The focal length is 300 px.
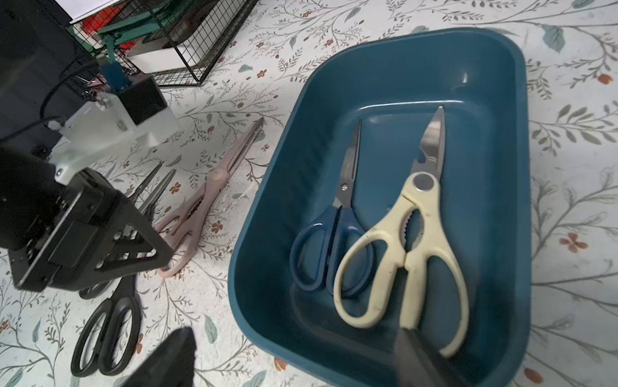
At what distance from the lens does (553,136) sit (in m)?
0.232

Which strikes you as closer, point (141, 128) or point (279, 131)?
point (141, 128)

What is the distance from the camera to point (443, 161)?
0.823 feet

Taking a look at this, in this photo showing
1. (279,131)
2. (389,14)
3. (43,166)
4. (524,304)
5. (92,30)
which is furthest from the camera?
(92,30)

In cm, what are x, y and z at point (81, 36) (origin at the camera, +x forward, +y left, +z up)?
(57.8, 47.3, 30.4)

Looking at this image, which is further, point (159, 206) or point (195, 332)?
point (159, 206)

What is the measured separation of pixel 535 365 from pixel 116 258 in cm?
28.3

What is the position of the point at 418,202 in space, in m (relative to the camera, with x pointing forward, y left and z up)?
(0.231, -0.083, -0.005)

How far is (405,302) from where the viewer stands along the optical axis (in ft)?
0.657

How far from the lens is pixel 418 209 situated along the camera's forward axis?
0.779 feet

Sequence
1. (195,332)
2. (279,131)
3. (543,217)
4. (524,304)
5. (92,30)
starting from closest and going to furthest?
(524,304) → (543,217) → (195,332) → (279,131) → (92,30)

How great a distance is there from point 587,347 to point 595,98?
0.569ft

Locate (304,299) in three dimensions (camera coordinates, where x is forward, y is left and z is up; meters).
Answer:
(0.238, 0.004, -0.077)

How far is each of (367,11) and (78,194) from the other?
40.6 cm

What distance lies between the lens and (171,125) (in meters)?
0.232

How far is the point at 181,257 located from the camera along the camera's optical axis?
12.67 inches

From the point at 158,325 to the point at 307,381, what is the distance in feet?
0.531

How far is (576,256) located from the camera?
0.630 ft

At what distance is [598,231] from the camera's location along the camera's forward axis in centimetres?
19.4

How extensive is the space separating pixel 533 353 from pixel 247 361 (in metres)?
0.191

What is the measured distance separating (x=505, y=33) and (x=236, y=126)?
0.321m

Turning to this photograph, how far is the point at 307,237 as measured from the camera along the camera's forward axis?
26.0 cm

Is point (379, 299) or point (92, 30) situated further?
point (92, 30)
